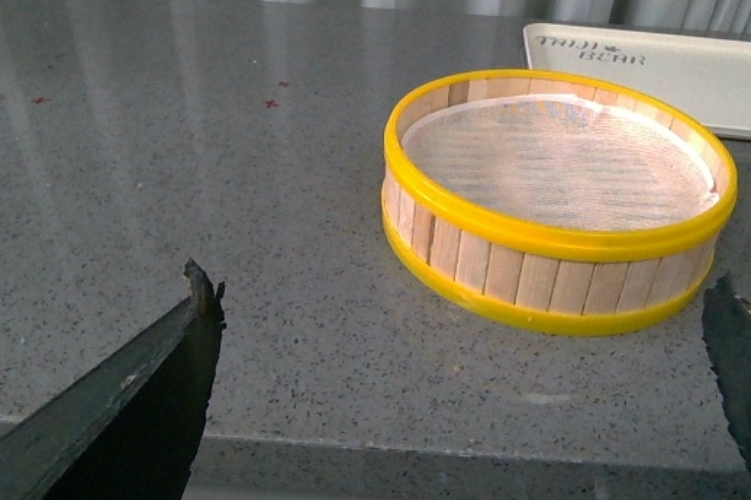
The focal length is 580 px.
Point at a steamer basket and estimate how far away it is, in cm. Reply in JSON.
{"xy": [524, 273], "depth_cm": 29.5}
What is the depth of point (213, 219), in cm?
38.3
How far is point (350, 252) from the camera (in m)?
0.361
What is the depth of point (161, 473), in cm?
8.0
